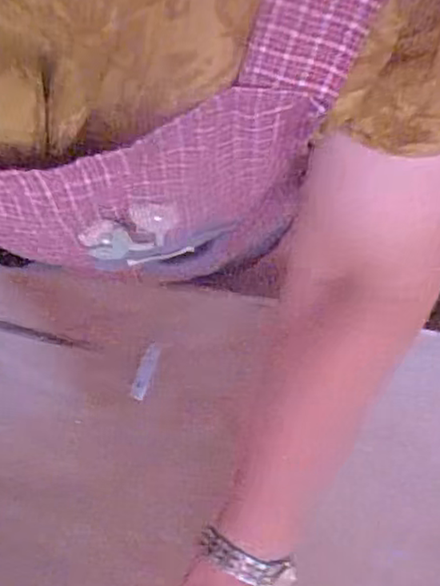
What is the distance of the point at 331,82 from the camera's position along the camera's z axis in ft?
0.758

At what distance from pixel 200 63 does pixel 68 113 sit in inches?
2.05

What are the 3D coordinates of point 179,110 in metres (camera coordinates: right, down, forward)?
(-0.016, -0.064, 0.239)

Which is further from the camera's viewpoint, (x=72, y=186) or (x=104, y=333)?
(x=104, y=333)

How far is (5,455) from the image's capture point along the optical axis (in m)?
0.481

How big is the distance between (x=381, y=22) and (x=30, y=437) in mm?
397

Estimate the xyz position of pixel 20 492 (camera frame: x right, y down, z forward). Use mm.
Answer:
(-158, 157, 472)

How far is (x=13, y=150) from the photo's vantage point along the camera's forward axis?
9.85 inches

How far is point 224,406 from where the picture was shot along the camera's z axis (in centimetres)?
50.8

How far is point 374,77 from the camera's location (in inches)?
9.16

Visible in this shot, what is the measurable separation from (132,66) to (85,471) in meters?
0.343

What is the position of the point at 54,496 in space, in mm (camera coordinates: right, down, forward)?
(-131, 162, 478)

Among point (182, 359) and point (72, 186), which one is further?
point (182, 359)

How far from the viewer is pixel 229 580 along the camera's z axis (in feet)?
1.204

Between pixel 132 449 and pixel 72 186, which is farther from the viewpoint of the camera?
pixel 132 449

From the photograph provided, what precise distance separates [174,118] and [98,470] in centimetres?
33.6

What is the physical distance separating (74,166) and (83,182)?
0.013 metres

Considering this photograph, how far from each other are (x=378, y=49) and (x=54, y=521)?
397mm

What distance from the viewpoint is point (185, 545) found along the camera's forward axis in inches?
18.25

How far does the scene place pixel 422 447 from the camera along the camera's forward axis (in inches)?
21.60

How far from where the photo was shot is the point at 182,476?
0.488 meters
